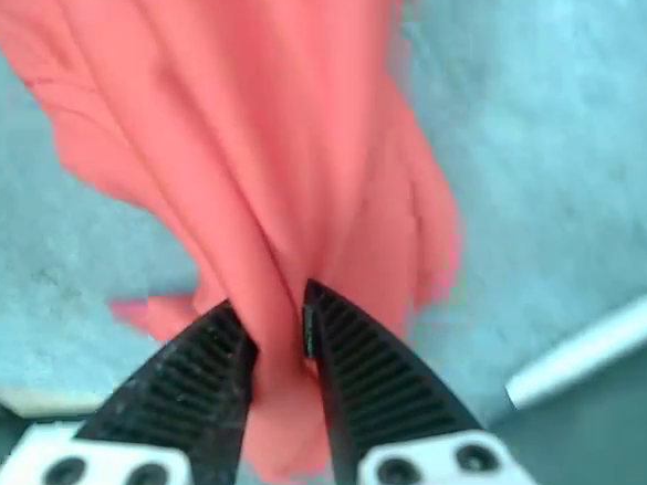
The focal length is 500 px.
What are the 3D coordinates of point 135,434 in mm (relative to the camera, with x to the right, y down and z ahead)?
(-30, 31, 82)

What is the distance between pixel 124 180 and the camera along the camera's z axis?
16.9 centimetres

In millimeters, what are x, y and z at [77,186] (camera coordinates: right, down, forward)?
(-91, -21, 186)

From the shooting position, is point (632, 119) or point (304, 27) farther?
point (632, 119)

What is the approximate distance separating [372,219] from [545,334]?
98 millimetres

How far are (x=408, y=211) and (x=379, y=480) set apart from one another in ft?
0.355

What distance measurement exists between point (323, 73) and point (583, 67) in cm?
8.1

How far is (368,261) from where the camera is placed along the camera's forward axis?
173 millimetres

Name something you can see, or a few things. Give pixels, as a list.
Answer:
- red shirt (249, 114)

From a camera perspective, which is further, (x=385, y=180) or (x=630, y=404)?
(x=630, y=404)

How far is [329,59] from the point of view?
0.469 ft

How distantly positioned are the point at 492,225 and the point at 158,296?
137 millimetres

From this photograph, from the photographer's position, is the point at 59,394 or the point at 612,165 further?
the point at 59,394

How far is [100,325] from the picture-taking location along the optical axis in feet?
0.732

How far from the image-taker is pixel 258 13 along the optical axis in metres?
0.136

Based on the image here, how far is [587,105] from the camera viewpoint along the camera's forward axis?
0.160 m

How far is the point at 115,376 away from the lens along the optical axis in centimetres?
24.0

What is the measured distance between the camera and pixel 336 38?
0.140 metres
